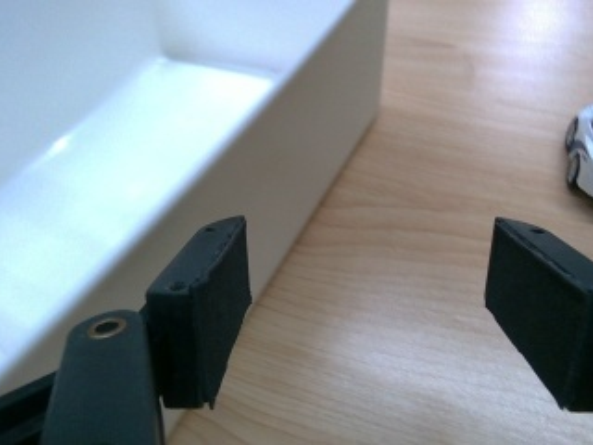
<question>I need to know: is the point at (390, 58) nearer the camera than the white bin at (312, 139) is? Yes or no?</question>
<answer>no</answer>
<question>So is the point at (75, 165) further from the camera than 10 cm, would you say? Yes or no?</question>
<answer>yes</answer>
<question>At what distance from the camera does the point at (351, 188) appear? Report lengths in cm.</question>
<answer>approximately 21.1 cm</answer>
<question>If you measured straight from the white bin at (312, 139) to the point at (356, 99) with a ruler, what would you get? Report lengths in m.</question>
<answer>approximately 0.048 m</answer>
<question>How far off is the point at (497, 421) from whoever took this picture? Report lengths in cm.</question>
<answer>approximately 13.6 cm</answer>
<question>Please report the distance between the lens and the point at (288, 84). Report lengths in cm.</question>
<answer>approximately 13.7 cm</answer>
